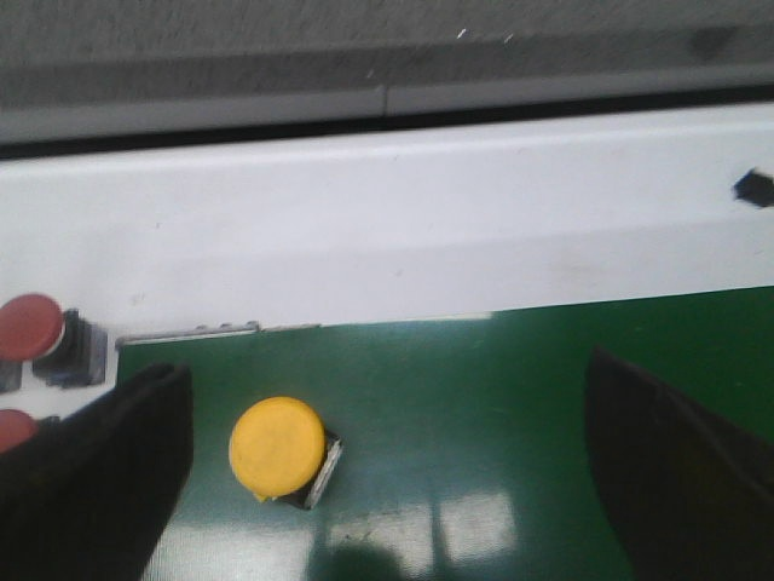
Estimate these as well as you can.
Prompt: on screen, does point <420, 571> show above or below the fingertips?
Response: Below

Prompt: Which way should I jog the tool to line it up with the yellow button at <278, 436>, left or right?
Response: Left

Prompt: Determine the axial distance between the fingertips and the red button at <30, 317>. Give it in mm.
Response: About 202mm

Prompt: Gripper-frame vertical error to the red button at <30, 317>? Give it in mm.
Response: 69mm down

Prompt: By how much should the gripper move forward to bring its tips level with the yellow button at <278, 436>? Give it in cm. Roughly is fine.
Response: About 10cm

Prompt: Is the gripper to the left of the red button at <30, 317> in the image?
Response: No

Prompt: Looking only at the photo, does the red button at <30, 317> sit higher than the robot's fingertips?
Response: Yes

